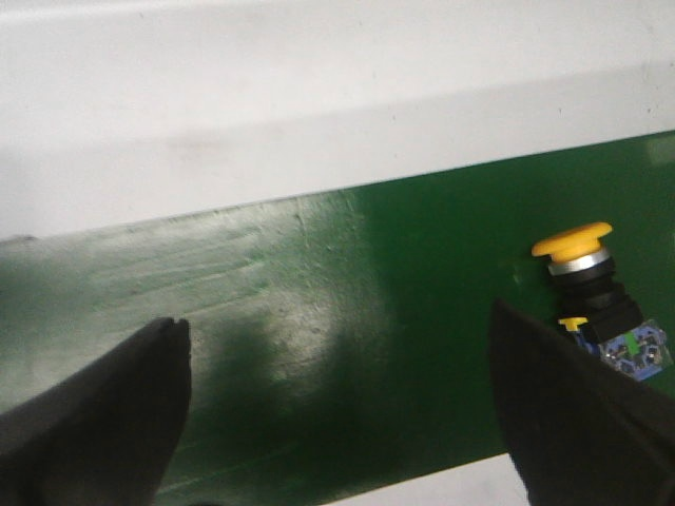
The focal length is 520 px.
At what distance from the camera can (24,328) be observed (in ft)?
0.759

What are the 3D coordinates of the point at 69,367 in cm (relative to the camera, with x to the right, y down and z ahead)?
(-11.9, 6.1, 23.0)

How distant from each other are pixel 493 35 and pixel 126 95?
0.264 metres

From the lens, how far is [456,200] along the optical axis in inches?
10.76

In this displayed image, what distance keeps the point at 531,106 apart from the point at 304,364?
254mm

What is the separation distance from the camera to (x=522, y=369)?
10.1 centimetres

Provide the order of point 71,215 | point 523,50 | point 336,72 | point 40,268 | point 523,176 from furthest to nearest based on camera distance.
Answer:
point 523,50
point 336,72
point 71,215
point 523,176
point 40,268

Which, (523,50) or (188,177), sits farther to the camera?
(523,50)

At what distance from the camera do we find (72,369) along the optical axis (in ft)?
0.754

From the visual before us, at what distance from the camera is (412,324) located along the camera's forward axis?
0.258m

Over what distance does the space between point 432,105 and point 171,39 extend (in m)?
0.185

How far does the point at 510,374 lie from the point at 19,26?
1.219ft

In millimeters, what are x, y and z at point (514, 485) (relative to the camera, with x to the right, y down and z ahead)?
(86, 125, 255)

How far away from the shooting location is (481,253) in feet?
0.882

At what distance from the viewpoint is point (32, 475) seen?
0.062 metres

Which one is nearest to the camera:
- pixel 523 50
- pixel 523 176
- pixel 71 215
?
pixel 523 176

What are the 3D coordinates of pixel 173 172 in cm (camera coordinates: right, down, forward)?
(-10.4, -3.6, 32.8)

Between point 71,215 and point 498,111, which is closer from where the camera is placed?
point 71,215

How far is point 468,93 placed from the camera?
374mm

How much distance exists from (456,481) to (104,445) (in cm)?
21.2

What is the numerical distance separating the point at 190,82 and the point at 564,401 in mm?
318

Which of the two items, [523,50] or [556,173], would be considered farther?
[523,50]

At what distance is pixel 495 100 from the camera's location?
0.375 meters
